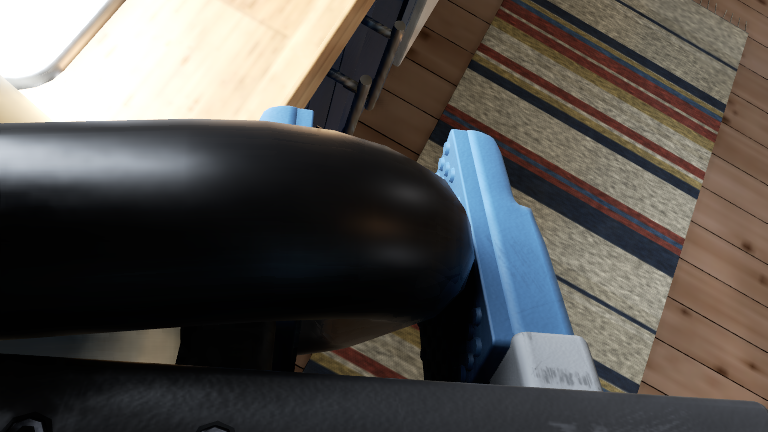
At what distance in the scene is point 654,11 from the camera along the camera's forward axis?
158.3cm

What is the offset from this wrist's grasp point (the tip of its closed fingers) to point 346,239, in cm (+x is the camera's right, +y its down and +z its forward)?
(-0.1, 0.9, -6.8)

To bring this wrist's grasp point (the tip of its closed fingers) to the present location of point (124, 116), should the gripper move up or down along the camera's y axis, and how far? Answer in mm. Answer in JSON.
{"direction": "up", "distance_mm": 37}

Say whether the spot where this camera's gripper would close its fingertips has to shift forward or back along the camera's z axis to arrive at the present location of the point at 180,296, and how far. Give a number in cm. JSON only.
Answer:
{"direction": "back", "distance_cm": 7.2}

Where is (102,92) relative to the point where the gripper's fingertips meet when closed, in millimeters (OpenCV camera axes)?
(-121, -48, 127)

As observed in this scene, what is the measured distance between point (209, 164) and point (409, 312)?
35 mm

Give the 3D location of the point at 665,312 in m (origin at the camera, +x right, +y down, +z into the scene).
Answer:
(0.636, 0.218, 1.316)

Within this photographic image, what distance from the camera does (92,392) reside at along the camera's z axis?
0.06m

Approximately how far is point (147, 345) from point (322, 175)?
0.11 meters

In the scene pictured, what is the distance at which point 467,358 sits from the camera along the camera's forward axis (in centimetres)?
9.2

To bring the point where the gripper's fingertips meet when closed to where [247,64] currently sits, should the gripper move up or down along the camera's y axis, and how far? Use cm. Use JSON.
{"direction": "up", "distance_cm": 6.5}

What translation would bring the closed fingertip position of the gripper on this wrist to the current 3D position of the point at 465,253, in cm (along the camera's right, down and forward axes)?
(1.5, 1.2, -5.0)

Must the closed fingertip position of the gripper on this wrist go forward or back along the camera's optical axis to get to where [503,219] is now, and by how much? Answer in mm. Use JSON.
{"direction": "back", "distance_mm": 30}

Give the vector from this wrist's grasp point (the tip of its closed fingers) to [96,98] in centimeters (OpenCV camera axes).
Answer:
(-12.3, -4.5, 12.5)

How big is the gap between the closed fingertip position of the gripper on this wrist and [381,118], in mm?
1203

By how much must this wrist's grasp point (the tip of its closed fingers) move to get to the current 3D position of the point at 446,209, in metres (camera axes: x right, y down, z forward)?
(0.012, 0.006, -0.054)

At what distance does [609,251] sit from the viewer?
1329 mm

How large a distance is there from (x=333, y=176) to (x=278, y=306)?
1.5 cm

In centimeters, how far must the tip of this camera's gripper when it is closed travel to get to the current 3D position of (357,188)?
6.7

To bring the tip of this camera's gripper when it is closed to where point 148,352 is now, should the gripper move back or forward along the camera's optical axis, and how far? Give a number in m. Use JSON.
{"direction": "forward", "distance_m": 0.021}
